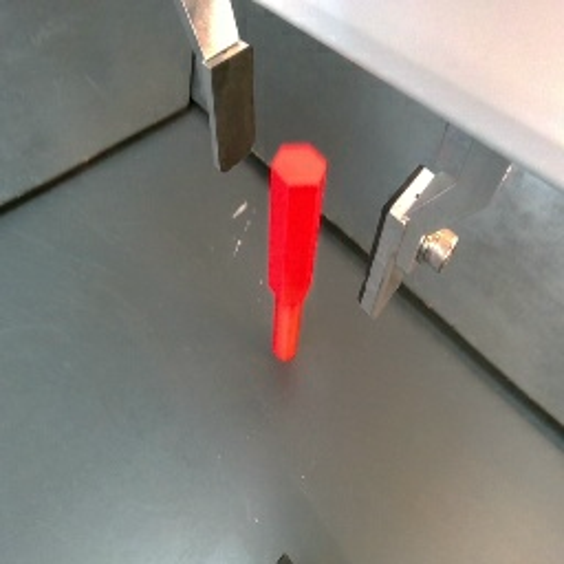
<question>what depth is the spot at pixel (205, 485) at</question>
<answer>Approx. 17.2 centimeters.</answer>
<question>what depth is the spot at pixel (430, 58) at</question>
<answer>Approx. 6.8 centimeters.</answer>
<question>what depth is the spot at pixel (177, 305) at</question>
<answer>Approx. 22.7 centimeters.</answer>
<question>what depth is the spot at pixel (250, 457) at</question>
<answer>Approx. 18.0 centimeters.</answer>
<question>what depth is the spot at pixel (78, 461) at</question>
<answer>Approx. 17.5 centimeters.</answer>
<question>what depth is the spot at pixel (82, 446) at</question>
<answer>Approx. 17.9 centimeters.</answer>
